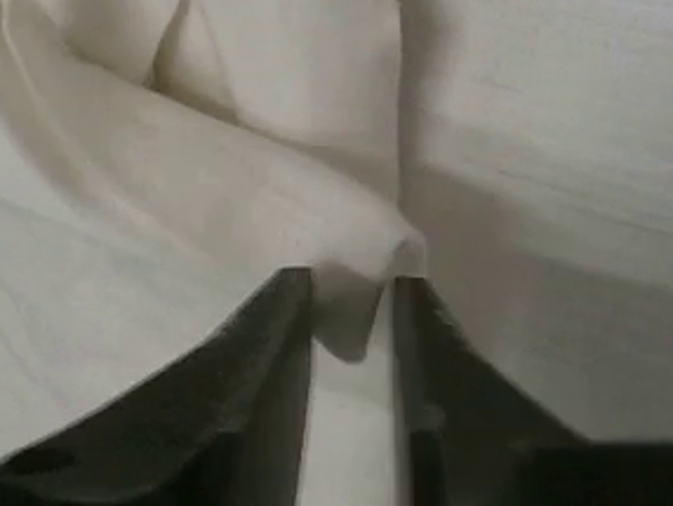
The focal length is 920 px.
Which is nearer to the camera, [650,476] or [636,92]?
[650,476]

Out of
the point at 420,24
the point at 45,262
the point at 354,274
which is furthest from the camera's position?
the point at 45,262

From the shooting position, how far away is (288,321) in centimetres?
12.4

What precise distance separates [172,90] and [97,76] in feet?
0.052

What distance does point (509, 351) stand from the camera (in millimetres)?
192

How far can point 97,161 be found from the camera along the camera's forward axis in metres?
0.192

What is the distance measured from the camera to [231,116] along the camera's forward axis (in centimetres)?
19.3

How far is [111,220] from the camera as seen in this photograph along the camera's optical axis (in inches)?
7.63

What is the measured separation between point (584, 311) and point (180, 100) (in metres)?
0.096

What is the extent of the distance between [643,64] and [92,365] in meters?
0.162

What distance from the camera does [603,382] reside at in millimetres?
181

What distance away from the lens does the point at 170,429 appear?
0.087 m

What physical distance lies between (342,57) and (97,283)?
0.102m

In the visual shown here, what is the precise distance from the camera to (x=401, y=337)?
130mm

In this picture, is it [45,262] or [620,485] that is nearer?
[620,485]

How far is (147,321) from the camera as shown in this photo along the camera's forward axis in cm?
23.1

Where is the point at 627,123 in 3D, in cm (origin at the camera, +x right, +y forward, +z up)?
(5.3, 16.3, 2.3)

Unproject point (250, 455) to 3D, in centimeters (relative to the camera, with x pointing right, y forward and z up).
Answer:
(-0.9, 10.0, -2.1)

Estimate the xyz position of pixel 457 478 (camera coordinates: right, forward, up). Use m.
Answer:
(0.009, 0.070, -0.017)

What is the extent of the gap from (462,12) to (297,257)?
0.057m

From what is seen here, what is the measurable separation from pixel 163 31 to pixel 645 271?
109 mm

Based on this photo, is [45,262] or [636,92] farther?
[45,262]

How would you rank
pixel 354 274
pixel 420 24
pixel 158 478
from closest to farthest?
1. pixel 158 478
2. pixel 354 274
3. pixel 420 24
